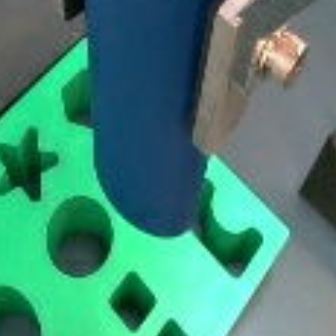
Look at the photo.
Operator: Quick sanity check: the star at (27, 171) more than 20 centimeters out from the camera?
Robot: Yes
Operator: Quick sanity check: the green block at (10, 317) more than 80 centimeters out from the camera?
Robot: No
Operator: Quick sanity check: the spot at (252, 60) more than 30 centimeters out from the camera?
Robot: No
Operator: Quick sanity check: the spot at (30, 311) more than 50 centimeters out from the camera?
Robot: No
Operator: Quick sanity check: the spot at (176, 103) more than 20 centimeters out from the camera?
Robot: No
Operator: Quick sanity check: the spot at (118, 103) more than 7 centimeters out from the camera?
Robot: Yes
